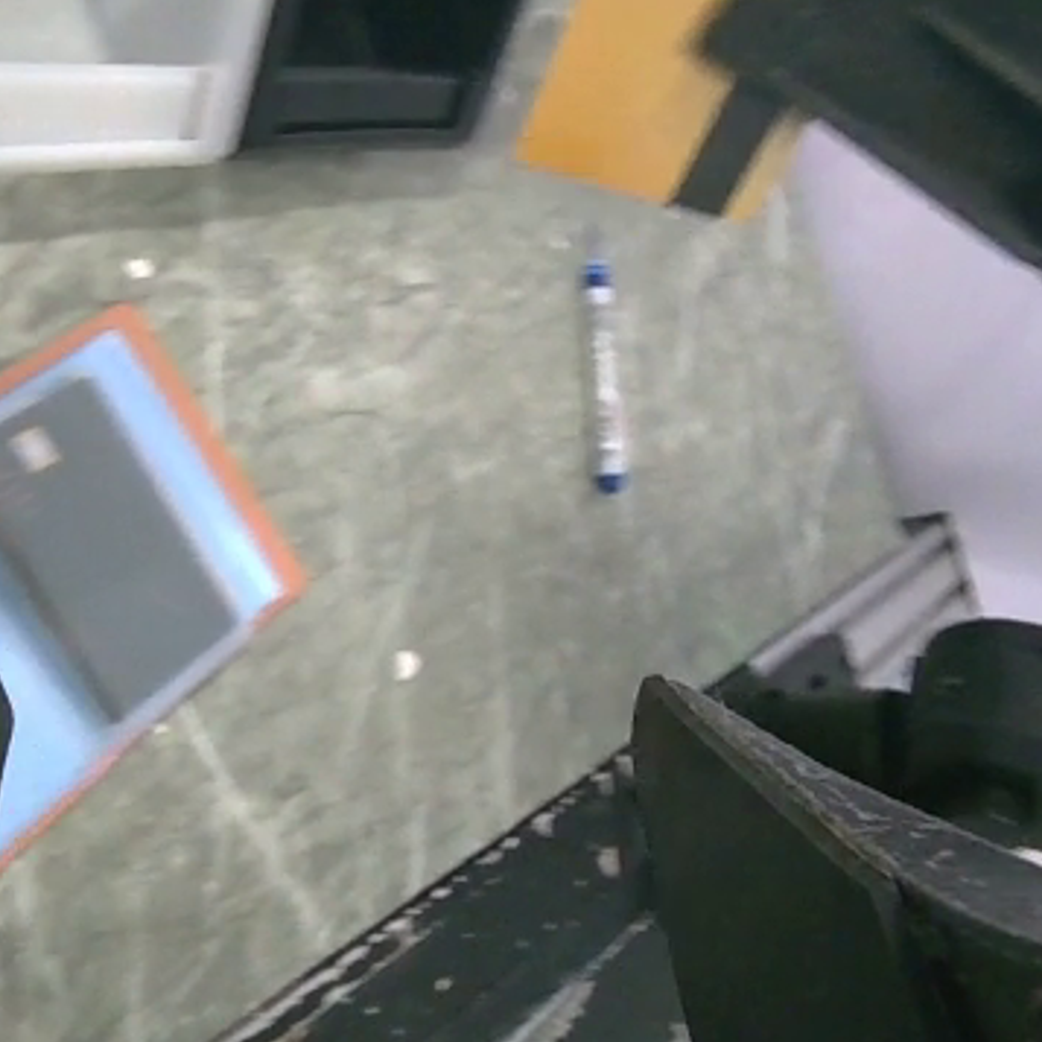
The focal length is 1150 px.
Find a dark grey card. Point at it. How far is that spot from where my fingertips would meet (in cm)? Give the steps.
Where the fingertips would meet: pixel (371, 709), depth ≈ 14.9 cm
Dark grey card: pixel (62, 497), depth ≈ 31.4 cm
Forward = object depth − fingertip depth = 31.4 − 14.9 = 16.5 cm
Right of the fingertips ≈ -8.3 cm
Down from the fingertips ≈ -3.7 cm
Straight-line distance = √(forward² + right² + down²) = √(16.5² + (-8.3)² + (-3.7)²) = 18.8 cm
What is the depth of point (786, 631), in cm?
58.0
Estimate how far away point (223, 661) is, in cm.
34.2
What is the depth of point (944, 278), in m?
0.688
